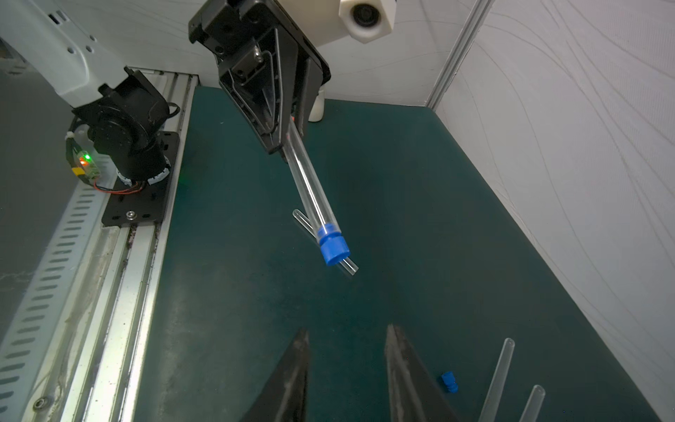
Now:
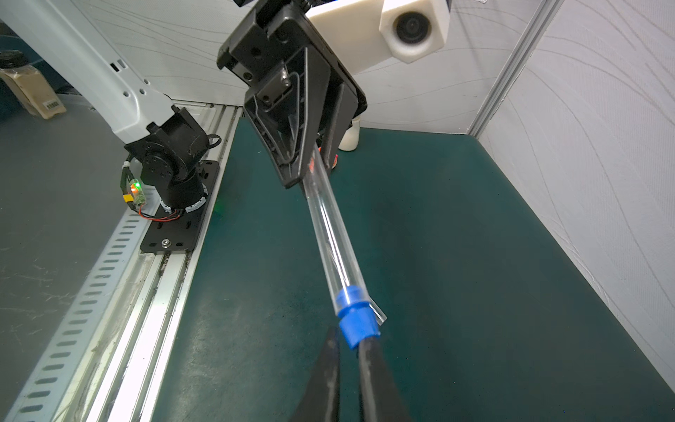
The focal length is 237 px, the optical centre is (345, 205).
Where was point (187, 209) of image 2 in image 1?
[149, 181]
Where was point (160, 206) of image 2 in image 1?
[118, 178]
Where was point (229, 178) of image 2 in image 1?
[192, 149]
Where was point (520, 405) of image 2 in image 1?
[466, 325]
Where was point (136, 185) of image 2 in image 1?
[86, 157]
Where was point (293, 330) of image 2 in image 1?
[273, 285]
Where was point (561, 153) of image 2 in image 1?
[502, 121]
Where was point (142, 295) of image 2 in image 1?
[111, 267]
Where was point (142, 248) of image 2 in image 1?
[104, 221]
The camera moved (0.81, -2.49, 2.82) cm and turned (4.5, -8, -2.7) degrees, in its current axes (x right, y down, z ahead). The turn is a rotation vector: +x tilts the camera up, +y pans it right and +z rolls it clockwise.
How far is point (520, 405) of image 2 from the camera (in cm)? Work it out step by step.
In image 1: (466, 325)
Lens distortion: small, but non-square pixels can throw off triangulation
Depth by eye ≈ 32.0 cm
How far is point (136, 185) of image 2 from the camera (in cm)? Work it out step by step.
In image 1: (86, 157)
Lens distortion: small
With the camera's turn undone = (86, 157) rotated by (-4.5, 8, 2.7) degrees = (154, 171)
Parallax in x = 154 - 136 = 18 px
Pixels from centre = 154 - 345 = -191 px
Depth = (focal length × move right - pixels from centre × move ahead) / parallax = (237 × 0.81 - (-191) × 2.82) / 18 = (191.97 - (-538.62)) / 18 = 730.59 / 18 = 40.6 cm
